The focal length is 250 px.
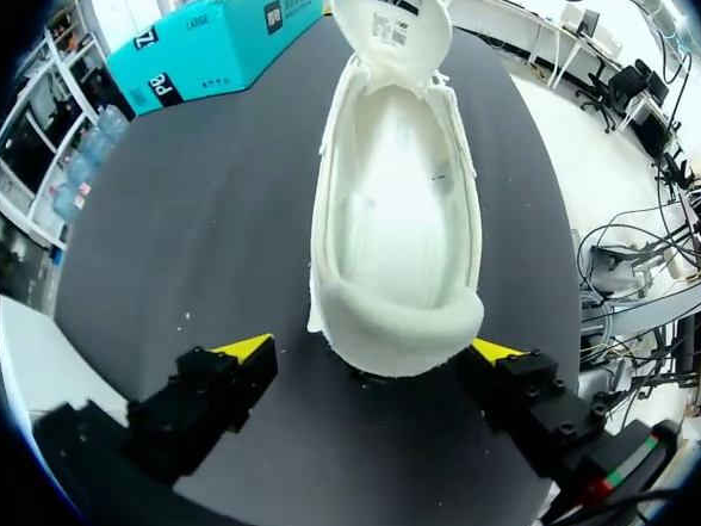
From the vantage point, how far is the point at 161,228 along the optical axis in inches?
7.97

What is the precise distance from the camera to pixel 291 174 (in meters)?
0.212

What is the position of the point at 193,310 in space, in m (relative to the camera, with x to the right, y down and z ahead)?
(-0.130, 0.040, 0.176)

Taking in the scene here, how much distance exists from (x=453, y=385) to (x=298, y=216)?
6.90 inches

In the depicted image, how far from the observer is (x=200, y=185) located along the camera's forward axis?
216 millimetres

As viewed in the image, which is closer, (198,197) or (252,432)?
(252,432)

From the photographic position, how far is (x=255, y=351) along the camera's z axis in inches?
3.55

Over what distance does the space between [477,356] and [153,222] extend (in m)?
0.298

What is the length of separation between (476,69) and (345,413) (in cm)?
48.8

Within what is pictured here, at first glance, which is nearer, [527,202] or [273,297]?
[273,297]

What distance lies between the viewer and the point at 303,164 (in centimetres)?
21.6

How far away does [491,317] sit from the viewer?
0.166 meters

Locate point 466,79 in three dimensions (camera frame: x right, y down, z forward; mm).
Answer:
(169, -271, 268)

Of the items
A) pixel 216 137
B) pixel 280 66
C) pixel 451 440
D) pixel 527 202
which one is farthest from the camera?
pixel 280 66

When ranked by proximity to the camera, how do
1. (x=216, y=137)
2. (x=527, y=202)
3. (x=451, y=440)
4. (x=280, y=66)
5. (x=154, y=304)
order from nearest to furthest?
(x=451, y=440)
(x=154, y=304)
(x=527, y=202)
(x=216, y=137)
(x=280, y=66)

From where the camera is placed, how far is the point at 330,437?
145 millimetres

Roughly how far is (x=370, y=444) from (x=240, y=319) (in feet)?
0.429

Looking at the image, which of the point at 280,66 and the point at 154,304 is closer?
the point at 154,304

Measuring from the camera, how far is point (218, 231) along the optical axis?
19.7 centimetres

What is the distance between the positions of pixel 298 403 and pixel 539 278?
0.716 feet

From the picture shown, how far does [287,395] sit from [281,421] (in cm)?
2.2

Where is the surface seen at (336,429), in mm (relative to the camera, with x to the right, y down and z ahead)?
(-11, 116, 146)

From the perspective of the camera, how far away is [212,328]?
0.561 feet
